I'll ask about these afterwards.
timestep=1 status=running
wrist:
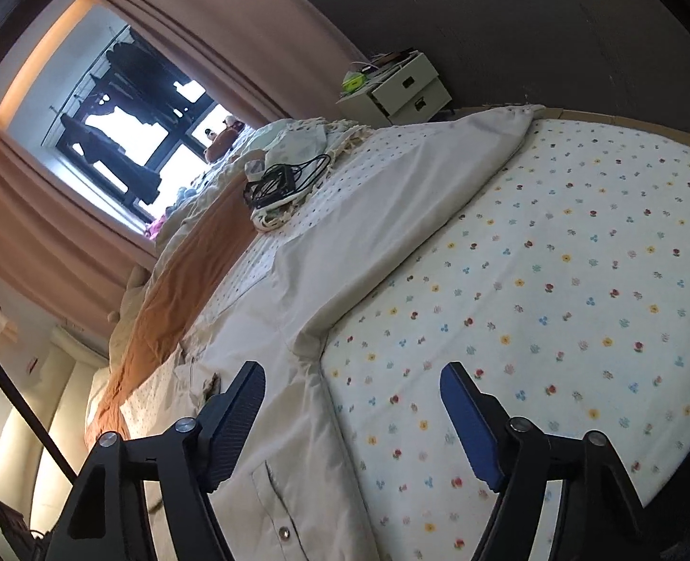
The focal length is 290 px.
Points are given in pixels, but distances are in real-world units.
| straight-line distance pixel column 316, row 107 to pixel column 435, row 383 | 146.9 cm. |
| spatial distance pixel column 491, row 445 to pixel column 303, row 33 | 172.4 cm. |
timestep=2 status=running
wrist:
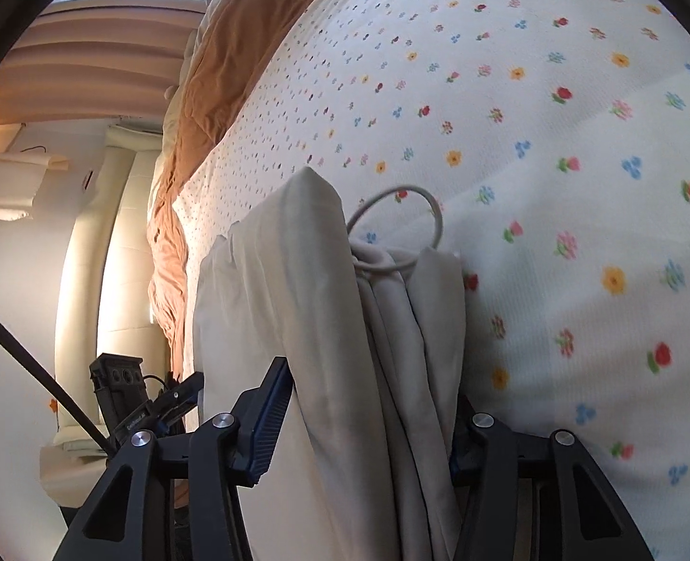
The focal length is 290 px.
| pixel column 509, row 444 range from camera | 6.1 cm. |
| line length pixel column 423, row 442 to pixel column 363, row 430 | 1.8 cm. |
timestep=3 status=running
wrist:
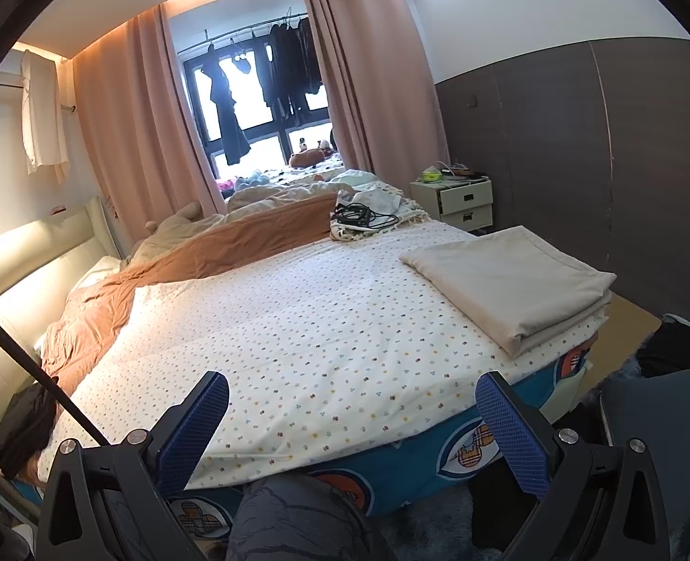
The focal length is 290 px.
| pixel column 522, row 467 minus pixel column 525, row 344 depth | -25.0 cm. |
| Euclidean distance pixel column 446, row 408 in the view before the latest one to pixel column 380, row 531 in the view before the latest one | 4.5 cm. |
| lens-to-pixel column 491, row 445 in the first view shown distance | 6.4 cm. |
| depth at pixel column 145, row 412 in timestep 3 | 33.5 cm. |
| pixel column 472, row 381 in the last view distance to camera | 31.3 cm. |
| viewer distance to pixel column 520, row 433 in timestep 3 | 7.8 cm. |
